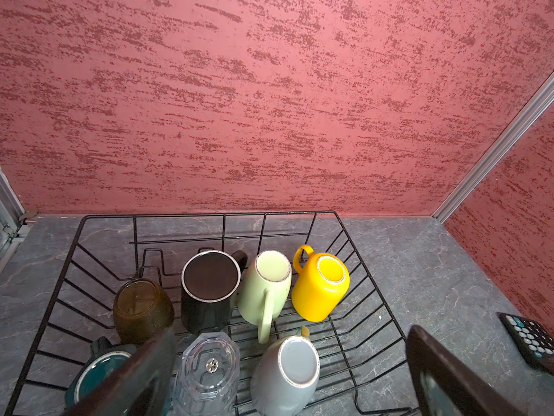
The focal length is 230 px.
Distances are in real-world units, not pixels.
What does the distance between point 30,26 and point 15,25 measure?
0.056 ft

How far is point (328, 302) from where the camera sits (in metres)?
0.382

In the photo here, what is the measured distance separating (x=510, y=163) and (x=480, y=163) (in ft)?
0.234

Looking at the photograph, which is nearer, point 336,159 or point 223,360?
point 223,360

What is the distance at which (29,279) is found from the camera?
398 millimetres

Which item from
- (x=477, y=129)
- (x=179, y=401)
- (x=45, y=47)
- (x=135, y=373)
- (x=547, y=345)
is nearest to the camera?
(x=135, y=373)

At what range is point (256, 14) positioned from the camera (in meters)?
0.356

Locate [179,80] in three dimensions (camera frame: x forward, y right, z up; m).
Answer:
(0.397, -0.160, 0.199)

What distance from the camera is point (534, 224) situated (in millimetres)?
616

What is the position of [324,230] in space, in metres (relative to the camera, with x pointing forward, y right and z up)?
(0.645, 0.135, -0.057)

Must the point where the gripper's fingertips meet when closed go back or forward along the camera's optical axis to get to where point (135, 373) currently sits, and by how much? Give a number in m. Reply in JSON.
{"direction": "back", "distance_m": 0.022}

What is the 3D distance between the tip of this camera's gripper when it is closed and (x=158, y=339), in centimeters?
4.9

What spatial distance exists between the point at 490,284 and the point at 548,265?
0.457 feet

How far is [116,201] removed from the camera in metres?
0.528

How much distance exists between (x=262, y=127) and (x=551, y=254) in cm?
82.2

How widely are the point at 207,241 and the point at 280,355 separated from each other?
1.013 ft

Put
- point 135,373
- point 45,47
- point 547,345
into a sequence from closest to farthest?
point 135,373
point 45,47
point 547,345

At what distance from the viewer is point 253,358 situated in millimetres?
385

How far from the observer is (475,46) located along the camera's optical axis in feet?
1.513

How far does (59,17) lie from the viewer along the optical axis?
1.059 feet

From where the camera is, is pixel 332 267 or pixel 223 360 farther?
pixel 332 267

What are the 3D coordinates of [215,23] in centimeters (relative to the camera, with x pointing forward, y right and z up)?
(35.5, -9.1, 26.0)

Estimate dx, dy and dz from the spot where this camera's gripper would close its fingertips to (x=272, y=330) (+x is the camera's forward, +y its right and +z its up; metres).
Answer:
(0.330, -0.013, -0.159)

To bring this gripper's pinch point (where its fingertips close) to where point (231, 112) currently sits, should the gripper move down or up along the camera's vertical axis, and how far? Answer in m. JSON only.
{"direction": "up", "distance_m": 0.220}

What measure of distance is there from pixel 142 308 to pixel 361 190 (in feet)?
1.936

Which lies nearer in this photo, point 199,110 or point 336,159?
point 199,110

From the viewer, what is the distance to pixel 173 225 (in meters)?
0.537
